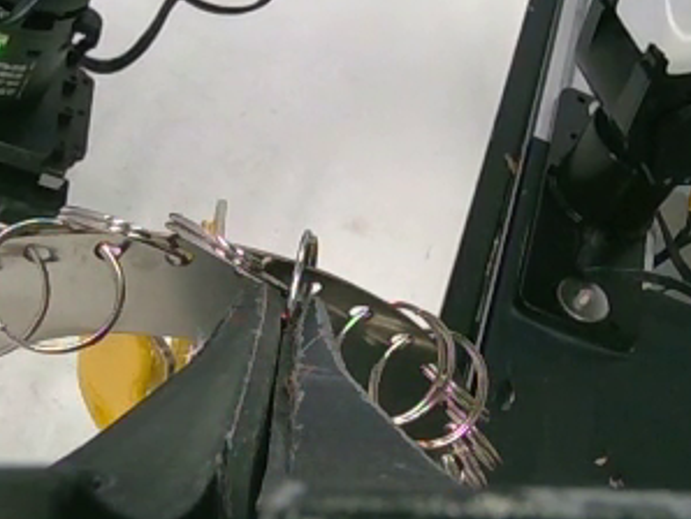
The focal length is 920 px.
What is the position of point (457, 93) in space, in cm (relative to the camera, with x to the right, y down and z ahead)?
(7.5, -11.1, 60.7)

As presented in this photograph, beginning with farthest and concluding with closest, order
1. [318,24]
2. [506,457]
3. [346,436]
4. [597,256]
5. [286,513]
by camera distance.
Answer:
[318,24] > [597,256] > [506,457] > [346,436] > [286,513]

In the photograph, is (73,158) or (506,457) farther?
(506,457)

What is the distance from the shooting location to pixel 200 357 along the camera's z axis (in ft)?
0.364

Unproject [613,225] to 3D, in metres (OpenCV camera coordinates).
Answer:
(0.156, -0.020, 0.537)

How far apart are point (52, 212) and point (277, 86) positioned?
0.225 metres

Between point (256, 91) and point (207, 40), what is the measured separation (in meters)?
0.050

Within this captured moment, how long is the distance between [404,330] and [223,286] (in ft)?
0.110

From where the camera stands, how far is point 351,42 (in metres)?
0.604

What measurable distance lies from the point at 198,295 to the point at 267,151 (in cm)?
37.9

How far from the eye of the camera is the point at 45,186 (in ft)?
1.178

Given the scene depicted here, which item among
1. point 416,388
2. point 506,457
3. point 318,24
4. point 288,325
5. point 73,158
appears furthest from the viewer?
point 318,24

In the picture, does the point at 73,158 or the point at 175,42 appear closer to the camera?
the point at 73,158

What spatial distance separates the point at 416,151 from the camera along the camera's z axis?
562 millimetres

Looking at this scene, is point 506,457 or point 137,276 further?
point 506,457

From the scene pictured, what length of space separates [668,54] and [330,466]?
1.320 ft

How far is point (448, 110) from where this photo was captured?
59.5 centimetres

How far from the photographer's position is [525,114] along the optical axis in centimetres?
61.4

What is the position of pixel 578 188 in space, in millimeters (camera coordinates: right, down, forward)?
(137, -42, 540)

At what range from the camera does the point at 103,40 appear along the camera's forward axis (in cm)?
54.2

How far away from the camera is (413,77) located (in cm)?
60.3

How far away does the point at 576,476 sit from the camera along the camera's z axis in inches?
17.88

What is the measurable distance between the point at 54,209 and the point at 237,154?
166 mm
